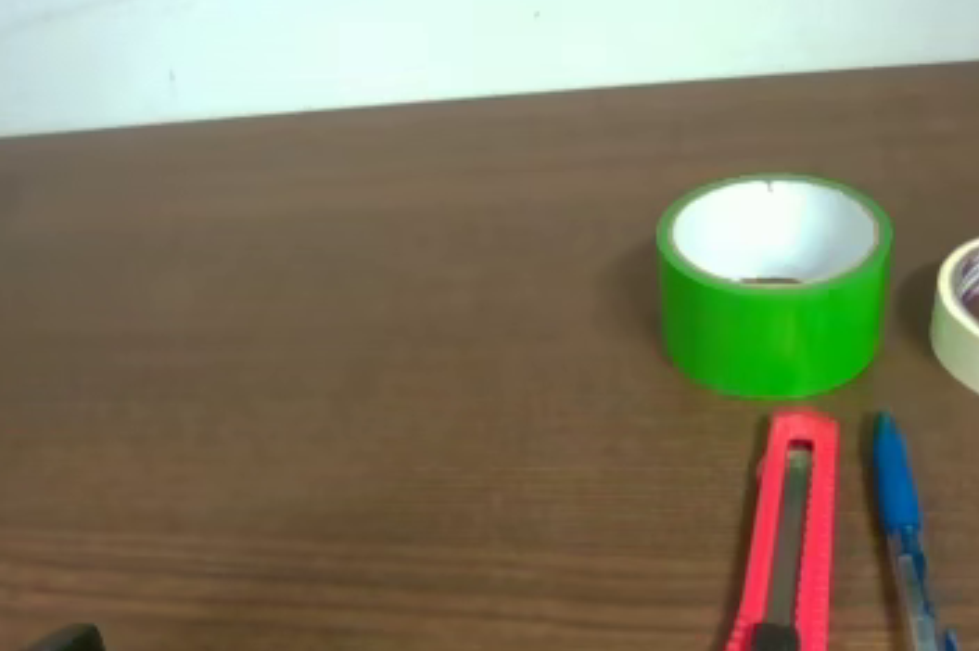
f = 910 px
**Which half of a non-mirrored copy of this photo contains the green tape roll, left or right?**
Right

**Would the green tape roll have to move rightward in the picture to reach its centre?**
No

